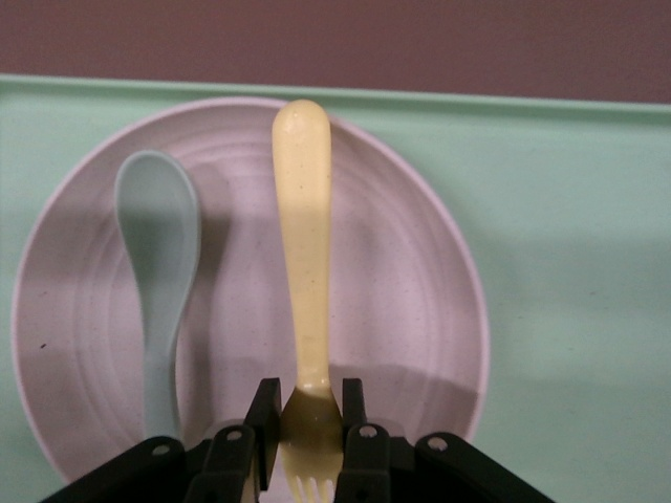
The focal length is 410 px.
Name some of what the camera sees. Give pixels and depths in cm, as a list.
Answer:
- fork (302, 263): 13.1 cm
- plate (398, 294): 17.8 cm

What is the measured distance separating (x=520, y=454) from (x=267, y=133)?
0.179 m

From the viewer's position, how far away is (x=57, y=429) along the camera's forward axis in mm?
174

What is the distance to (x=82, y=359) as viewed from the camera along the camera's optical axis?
7.11 inches

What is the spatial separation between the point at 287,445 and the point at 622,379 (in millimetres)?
143

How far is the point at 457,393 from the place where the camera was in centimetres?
17.5

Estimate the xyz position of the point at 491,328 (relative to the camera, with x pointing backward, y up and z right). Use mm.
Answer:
(-176, -33, 67)

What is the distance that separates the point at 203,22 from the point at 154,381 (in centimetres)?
16.0

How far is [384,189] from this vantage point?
0.176 m

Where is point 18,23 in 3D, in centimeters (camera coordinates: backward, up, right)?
(-19.0, 10.8, -15.1)

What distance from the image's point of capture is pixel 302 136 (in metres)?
0.120

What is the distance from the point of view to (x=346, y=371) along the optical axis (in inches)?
7.14

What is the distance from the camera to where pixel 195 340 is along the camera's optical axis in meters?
0.183

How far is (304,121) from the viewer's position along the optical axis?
0.393 feet

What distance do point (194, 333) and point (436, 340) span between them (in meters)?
0.108
